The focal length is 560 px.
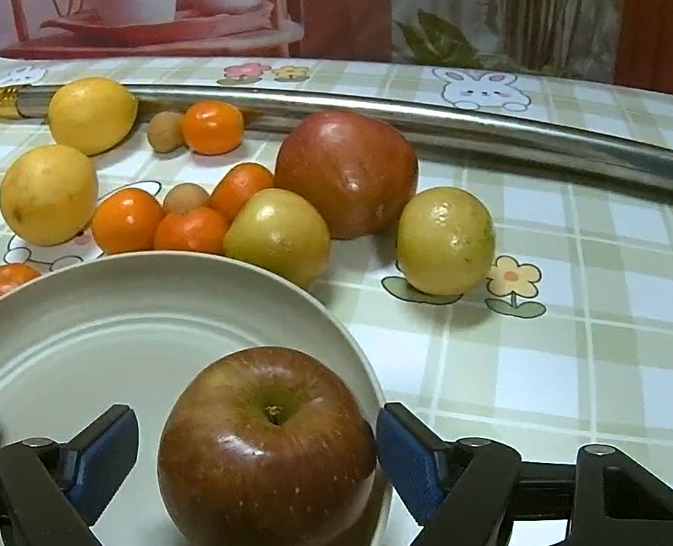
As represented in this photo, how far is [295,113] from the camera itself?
36.3 centimetres

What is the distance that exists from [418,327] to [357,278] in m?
0.042

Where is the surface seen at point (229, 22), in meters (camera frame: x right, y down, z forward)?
(-0.129, -0.321, 0.674)

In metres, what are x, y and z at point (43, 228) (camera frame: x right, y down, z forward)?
(-0.153, -0.025, 0.273)

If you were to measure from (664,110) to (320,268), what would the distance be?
366 mm

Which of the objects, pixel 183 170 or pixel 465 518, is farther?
pixel 183 170

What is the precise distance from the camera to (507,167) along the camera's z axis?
0.345 metres

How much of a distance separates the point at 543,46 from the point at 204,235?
545mm

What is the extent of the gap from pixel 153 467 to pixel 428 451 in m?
0.127

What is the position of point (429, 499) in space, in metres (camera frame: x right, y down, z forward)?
(0.018, 0.042, 0.102)

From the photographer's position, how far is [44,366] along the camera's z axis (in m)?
0.229

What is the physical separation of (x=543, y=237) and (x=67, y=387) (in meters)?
0.247

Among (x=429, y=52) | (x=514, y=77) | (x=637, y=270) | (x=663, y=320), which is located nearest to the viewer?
(x=663, y=320)

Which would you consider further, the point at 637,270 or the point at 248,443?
the point at 637,270

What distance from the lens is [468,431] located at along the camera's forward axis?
211 mm

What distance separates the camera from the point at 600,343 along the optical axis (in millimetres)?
239

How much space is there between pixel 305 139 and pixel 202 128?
109mm

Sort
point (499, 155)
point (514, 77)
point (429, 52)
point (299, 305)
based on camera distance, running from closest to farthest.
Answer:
point (299, 305) → point (499, 155) → point (514, 77) → point (429, 52)

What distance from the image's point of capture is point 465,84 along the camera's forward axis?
0.444 m

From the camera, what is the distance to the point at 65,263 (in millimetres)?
288

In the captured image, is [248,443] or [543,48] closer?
[248,443]

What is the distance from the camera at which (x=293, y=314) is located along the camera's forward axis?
0.227 meters

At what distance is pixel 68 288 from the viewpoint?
24.3 centimetres
